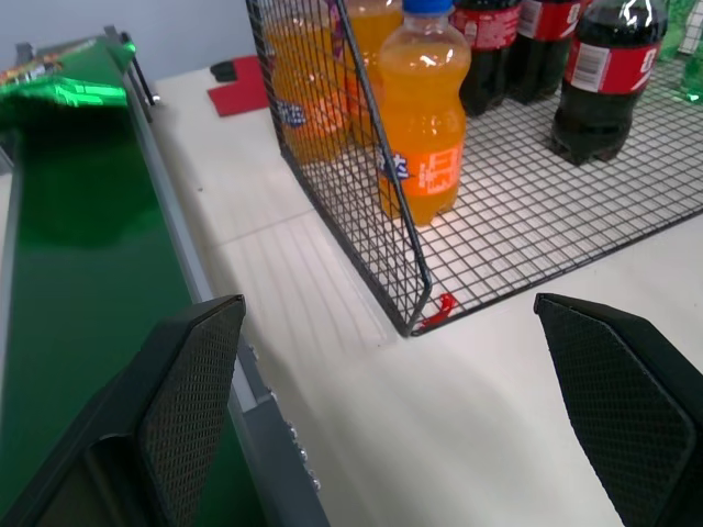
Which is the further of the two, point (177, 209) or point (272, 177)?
point (272, 177)

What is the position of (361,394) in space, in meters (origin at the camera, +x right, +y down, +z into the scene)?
(0.006, 0.071, 0.239)

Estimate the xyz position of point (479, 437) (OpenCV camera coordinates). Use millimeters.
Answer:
(65, 86, 216)

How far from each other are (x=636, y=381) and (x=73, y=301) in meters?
0.227

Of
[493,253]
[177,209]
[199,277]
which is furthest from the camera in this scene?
[493,253]

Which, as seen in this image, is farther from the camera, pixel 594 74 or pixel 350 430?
pixel 594 74

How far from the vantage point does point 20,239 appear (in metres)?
0.246

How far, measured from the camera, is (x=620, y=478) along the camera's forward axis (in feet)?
0.238

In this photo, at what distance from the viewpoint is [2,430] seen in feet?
0.527

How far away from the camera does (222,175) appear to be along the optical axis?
404 mm

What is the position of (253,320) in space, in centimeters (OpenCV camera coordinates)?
(-6.4, 3.5, 28.3)

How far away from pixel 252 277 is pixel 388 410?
0.139 meters

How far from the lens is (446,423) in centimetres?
22.3

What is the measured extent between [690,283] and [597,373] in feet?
0.825

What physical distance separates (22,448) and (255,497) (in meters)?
0.092

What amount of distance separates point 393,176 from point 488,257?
142mm

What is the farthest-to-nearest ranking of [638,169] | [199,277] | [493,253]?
1. [638,169]
2. [493,253]
3. [199,277]

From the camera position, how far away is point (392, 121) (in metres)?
0.274

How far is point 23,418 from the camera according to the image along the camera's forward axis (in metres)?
0.164

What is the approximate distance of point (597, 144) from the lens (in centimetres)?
34.2

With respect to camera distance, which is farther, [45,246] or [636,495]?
[45,246]

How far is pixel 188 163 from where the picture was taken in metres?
0.423

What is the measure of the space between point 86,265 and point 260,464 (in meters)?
0.152
